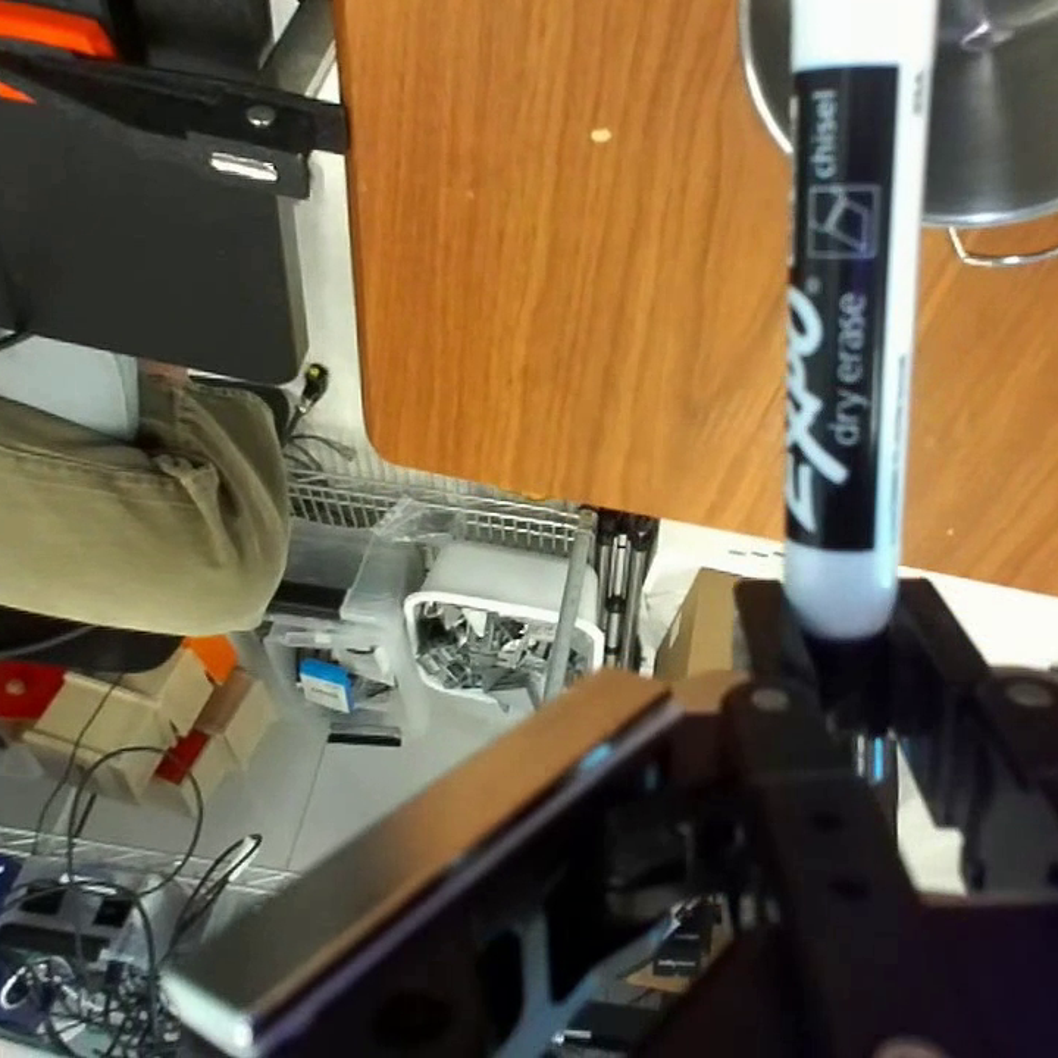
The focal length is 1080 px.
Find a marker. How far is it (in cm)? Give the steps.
Pixel: (848, 244)
Edge pixels: (789, 317), (914, 321)
Apparent size = √((914 − 789)² + (321 − 317)²) = 125 px
Real size ≈ 1.6 cm
Distance = focal length × real size / apparent size = 1080 × 1.6 / 125 = 13.8 cm
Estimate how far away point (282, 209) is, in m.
0.38
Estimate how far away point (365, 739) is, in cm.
191.9
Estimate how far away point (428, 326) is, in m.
0.38
